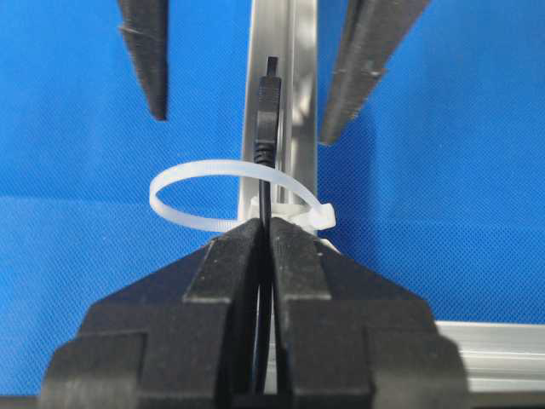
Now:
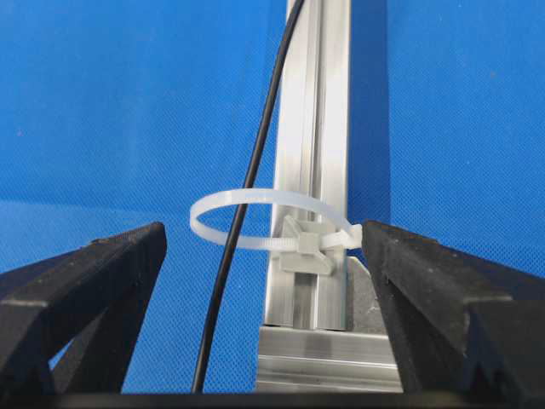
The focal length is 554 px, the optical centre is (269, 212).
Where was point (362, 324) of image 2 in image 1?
hidden
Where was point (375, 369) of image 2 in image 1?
hidden
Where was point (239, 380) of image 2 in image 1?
hidden
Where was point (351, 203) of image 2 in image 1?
[322, 188]
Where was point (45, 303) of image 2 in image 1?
on the gripper
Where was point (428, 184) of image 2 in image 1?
[401, 167]
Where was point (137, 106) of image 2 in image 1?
[100, 94]
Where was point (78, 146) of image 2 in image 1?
[38, 136]
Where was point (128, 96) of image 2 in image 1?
[90, 85]
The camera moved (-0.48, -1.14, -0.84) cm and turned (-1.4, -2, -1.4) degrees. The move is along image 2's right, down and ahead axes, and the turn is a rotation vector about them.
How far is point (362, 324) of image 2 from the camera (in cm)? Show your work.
In image 1: hidden, so can't triangulate
Depth ≈ 20.0 cm
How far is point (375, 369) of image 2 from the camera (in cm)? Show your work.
In image 1: hidden, so can't triangulate
Depth ≈ 19.3 cm
